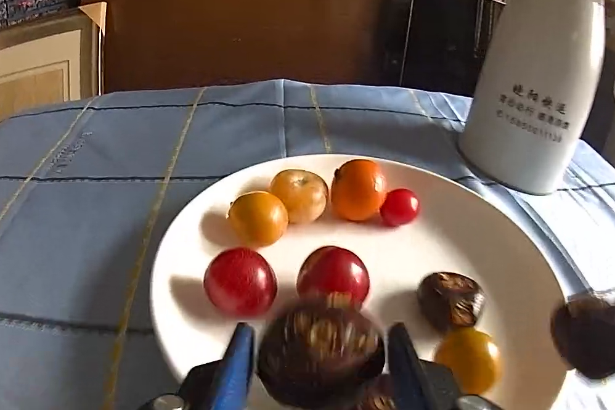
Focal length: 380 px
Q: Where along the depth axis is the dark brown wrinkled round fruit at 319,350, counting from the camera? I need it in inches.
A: 4.4 in
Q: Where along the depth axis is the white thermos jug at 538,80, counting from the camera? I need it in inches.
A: 12.3 in
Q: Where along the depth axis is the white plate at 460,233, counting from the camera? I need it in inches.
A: 11.2 in
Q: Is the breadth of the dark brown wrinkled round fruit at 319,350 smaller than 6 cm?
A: yes
